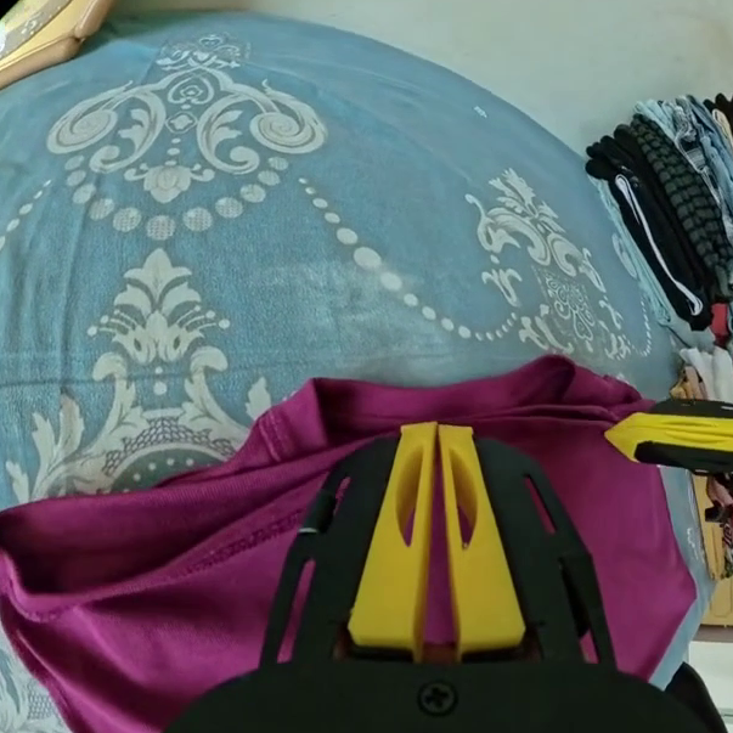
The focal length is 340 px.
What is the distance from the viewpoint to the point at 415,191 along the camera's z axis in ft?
1.401

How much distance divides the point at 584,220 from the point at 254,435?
849mm

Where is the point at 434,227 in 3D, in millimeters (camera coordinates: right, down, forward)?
(79, -177, 414)

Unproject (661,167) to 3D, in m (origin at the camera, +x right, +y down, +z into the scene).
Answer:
(0.763, -0.623, 0.644)

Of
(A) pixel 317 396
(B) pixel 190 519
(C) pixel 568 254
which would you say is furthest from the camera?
(C) pixel 568 254

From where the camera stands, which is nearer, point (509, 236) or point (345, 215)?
point (345, 215)

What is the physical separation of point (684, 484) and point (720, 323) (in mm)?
1031

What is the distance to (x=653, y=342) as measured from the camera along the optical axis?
0.645m

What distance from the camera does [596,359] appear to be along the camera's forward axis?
47.8 centimetres

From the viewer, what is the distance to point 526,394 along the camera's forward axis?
346 millimetres

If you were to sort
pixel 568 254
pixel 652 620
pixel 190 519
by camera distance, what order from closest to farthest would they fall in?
1. pixel 190 519
2. pixel 652 620
3. pixel 568 254

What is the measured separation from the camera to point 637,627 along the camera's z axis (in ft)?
0.933

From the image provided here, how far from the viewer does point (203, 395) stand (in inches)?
9.49

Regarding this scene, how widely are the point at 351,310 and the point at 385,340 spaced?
42 millimetres

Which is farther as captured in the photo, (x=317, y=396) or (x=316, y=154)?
(x=316, y=154)

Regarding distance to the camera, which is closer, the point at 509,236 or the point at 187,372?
the point at 187,372

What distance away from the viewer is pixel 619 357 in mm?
524

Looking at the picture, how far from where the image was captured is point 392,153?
0.441 m

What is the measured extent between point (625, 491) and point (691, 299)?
0.695 meters

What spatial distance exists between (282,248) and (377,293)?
100 millimetres

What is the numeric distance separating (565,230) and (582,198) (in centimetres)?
27.4

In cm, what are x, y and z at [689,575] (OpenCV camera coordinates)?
(58.3, 35.8, 34.5)

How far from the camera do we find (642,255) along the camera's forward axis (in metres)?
0.755
